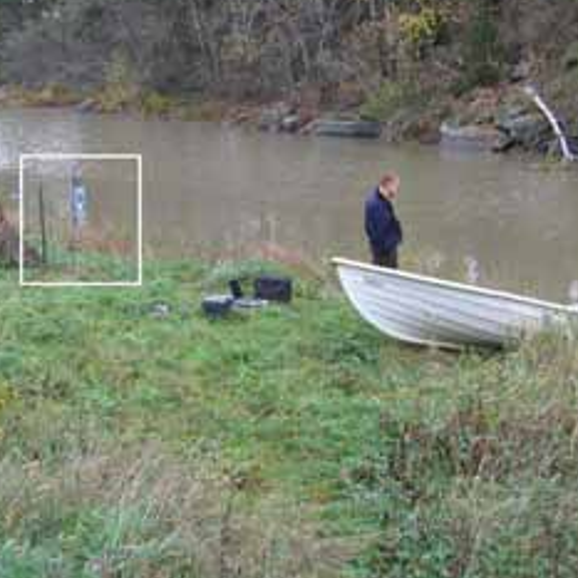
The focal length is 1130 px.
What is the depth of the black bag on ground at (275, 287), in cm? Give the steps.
Endpoints: (253, 288), (293, 288)
True size ≈ 42.2 cm
Size in pixels = 293 - 253 = 40 px
Distance from the camera = focal length * true size / size in pixels = 1130 * 42.2 / 40 = 1192.2 cm
